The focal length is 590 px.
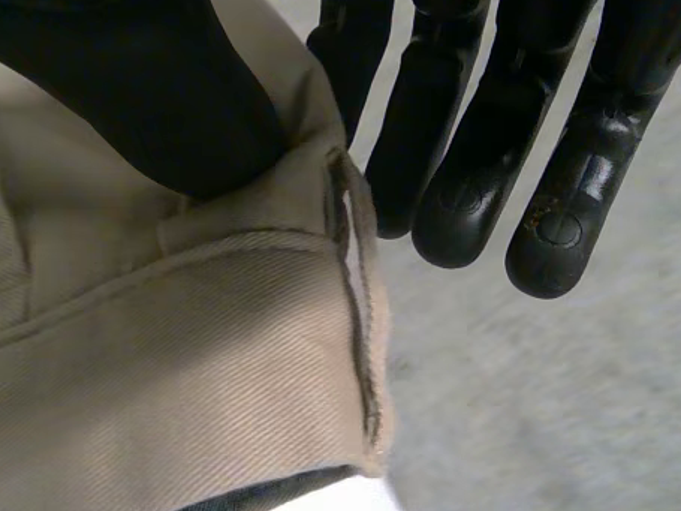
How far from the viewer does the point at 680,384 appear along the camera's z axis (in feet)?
1.735

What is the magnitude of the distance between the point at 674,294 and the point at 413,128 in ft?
1.614

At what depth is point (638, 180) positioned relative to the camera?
551mm

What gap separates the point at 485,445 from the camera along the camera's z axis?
589mm

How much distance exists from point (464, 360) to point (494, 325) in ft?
0.155

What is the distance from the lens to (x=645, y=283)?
21.41 inches

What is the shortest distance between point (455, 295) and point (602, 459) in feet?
0.697

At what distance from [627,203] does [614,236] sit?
0.034 metres

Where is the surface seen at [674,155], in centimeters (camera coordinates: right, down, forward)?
(31.3, -9.4, 54.1)

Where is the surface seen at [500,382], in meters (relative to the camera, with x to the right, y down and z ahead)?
(0.163, 0.129, 0.587)

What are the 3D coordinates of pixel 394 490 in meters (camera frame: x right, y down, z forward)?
(0.058, 0.252, 0.620)

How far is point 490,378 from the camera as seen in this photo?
0.591 meters

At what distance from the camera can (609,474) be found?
547mm

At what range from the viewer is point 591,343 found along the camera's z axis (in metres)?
0.558

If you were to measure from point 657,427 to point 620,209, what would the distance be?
210 millimetres

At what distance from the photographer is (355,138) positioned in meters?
0.654

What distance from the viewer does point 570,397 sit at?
0.563 meters

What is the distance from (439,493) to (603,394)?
19.7 centimetres
